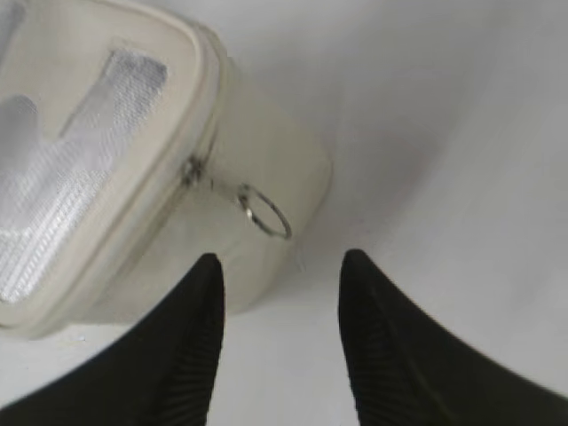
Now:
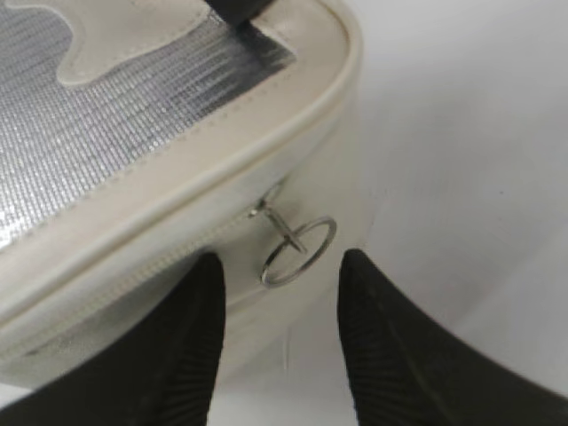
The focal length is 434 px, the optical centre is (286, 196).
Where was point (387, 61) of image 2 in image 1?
[312, 19]
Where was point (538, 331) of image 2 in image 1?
[474, 188]
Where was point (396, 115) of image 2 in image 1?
[332, 62]
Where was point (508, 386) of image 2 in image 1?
on the gripper
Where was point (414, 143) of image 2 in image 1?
[352, 80]
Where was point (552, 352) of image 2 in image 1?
[488, 199]
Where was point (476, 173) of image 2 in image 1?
[403, 87]
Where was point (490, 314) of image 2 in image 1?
[439, 188]
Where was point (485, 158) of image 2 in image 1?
[407, 72]
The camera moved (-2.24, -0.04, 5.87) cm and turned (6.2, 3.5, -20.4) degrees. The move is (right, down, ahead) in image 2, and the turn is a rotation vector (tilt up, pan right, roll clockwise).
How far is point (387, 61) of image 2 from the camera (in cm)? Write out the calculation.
In image 1: (312, 19)
Lens distortion: small
With the camera's turn undone = (312, 19) rotated by (-6.2, -3.5, 20.4) degrees = (335, 86)
Parallax in x = 335 - 387 = -52 px
Pixels from centre = 335 - 286 = 49 px
Depth = (focal length × move right - pixels from centre × move ahead) / parallax = (434 × (-2.24) - 49 × 5.87) / (-52) = (-972.16 - 287.63) / (-52) = -1259.79 / (-52) = 24.2 cm
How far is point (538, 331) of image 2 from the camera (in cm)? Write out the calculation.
In image 1: (474, 188)
Lens distortion: small
With the camera's turn undone = (474, 188) rotated by (-6.2, -3.5, 20.4) degrees = (429, 295)
Parallax in x = 429 - 538 = -109 px
Pixels from centre = 429 - 286 = 143 px
Depth = (focal length × move right - pixels from centre × move ahead) / parallax = (434 × (-2.24) - 143 × 5.87) / (-109) = (-972.16 - 839.41) / (-109) = -1811.57 / (-109) = 16.6 cm
